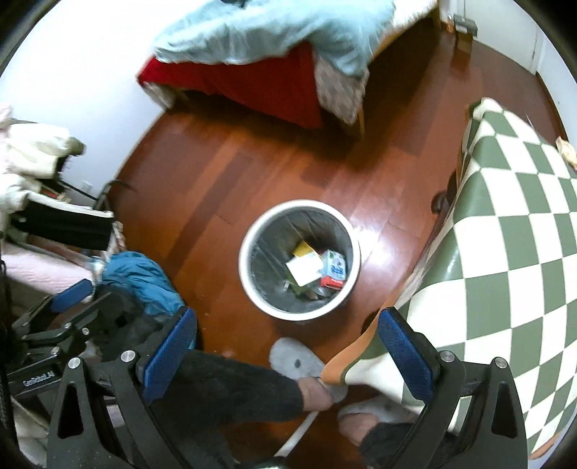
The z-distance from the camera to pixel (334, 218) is 44.4 centimeters.
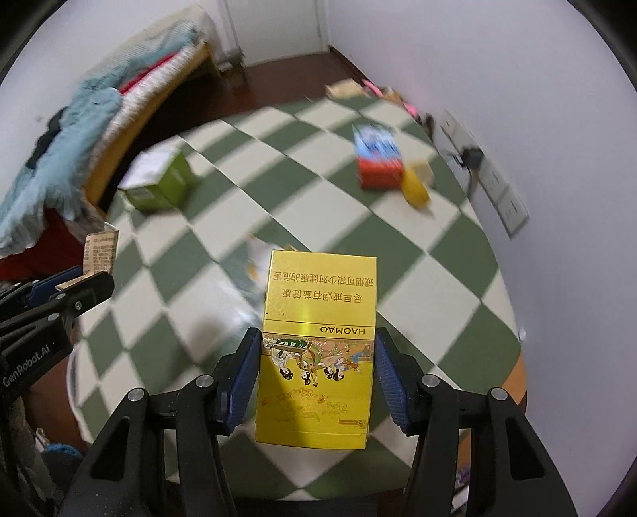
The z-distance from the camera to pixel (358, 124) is 32.9 centimeters.
